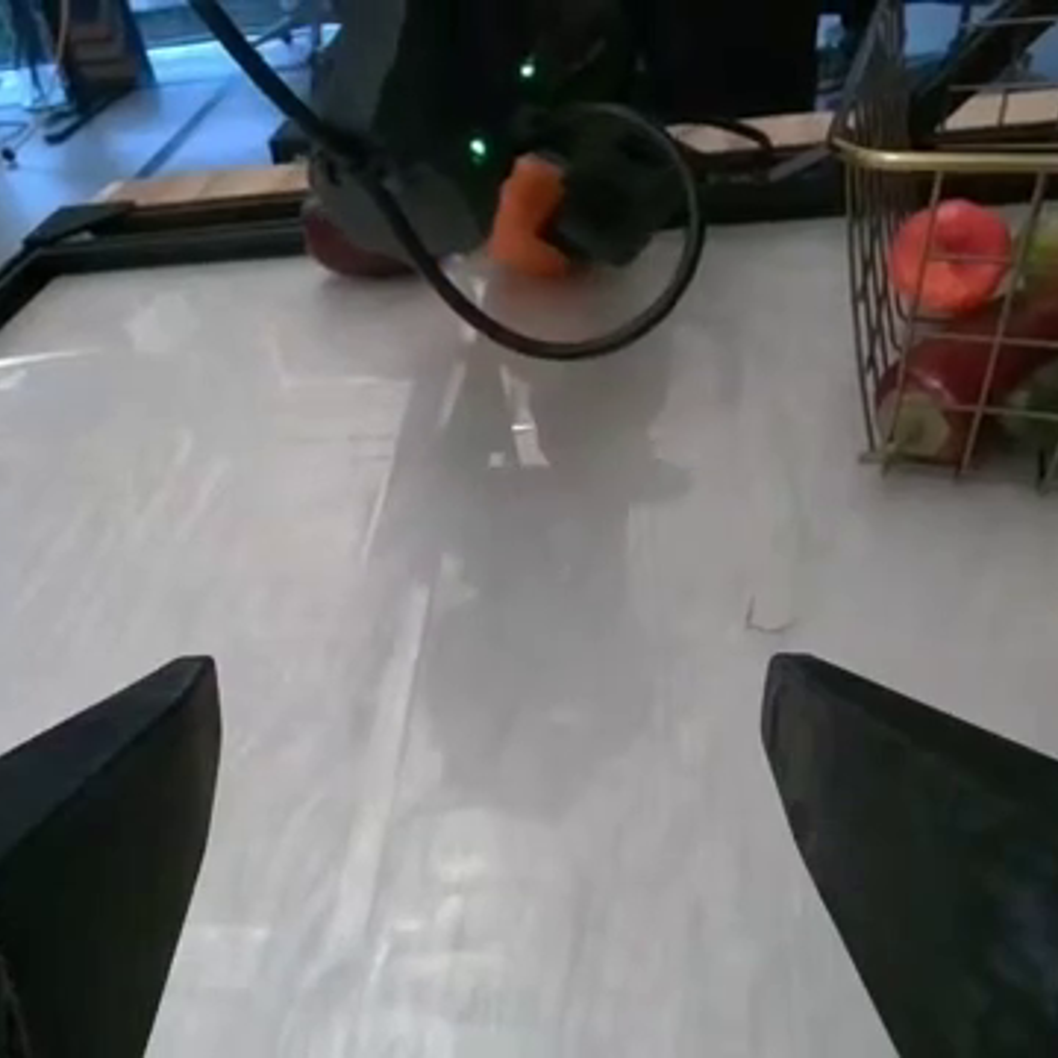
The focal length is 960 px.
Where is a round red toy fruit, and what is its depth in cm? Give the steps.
Pixel: (965, 251)
Opposite edges: (950, 201), (950, 312)
Size in the image = 312 - 201 = 111 px
True size ≈ 4.3 cm
Distance from the camera = focal length * true size / size in the image = 960 * 4.3 / 111 = 37.2 cm
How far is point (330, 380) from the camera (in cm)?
46.8
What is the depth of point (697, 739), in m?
0.28
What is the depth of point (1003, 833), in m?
0.07
